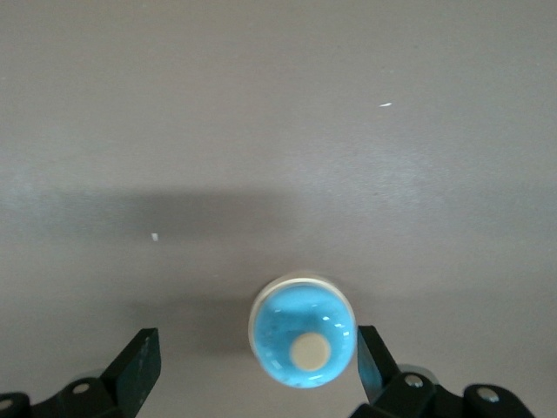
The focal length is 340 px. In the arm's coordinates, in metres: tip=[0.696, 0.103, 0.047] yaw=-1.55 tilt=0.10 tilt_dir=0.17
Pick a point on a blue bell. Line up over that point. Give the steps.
Blue bell: at (302, 331)
Where the gripper would land: (261, 316)
Error right in the image ≈ 0.022 m
Error up in the image ≈ -0.005 m
Image right, in the arm's axes = (cos(yaw), sin(yaw)) = (cos(-1.55), sin(-1.55)) = (0.021, -1.000)
Image up, in the arm's axes = (-sin(yaw), cos(yaw)) = (1.000, 0.021)
Move = error right × image right + error up × image up = 0.022 × (0.021, -1.000) + (-0.005) × (1.000, 0.021) = (-0.005, -0.022) m
Goal = tip + move = (0.696, 0.103) + (-0.005, -0.022) = (0.691, 0.081) m
Distance to move = √((-0.005)² + (-0.022)²) = 0.023 m
Lined up to begin with (within 0.02 m)? 0.023 ≥ 0.02, so no
